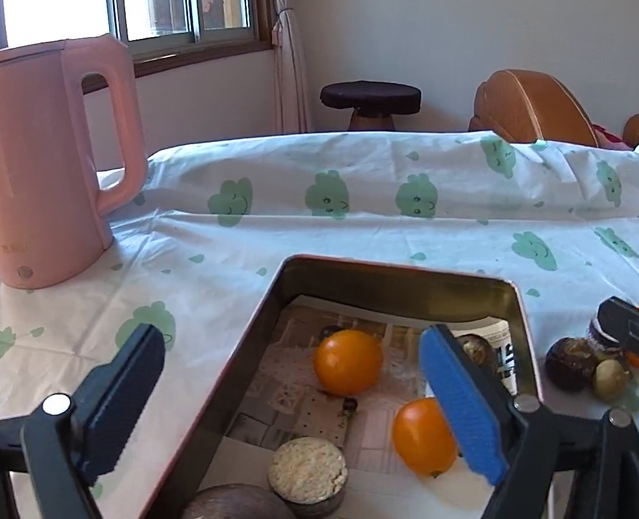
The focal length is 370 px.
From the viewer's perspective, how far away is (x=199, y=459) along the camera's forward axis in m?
0.140

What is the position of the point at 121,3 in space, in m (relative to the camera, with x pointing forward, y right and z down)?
(0.965, -0.723, -0.943)

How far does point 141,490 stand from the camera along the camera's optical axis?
14.1 cm

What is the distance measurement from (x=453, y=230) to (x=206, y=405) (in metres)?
0.280

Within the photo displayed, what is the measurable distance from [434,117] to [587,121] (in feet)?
4.453

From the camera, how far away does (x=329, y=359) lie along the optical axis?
0.601ft

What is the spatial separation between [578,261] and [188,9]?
1.833 meters

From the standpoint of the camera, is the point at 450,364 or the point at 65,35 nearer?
the point at 450,364

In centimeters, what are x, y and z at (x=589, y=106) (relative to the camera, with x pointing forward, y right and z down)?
(185.5, 189.9, -98.8)

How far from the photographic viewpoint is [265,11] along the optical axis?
1852mm

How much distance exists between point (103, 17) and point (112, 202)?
47.68 inches

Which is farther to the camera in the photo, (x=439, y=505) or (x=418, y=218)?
(x=418, y=218)

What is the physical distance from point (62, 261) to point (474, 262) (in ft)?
1.194

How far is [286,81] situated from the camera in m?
2.085

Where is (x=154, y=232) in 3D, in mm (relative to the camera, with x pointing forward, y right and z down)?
(335, -163, -25)

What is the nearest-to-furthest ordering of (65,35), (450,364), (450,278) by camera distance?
(450,364), (450,278), (65,35)

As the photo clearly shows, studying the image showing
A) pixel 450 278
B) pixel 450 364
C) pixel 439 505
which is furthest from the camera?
pixel 450 278

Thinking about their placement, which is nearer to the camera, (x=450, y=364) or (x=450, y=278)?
(x=450, y=364)

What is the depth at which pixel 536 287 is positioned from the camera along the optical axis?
10.41 inches

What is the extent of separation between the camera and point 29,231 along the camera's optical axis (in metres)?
0.243

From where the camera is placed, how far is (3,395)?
0.168 m

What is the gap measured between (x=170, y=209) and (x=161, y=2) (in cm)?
149.7

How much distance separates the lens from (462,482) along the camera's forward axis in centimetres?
14.7
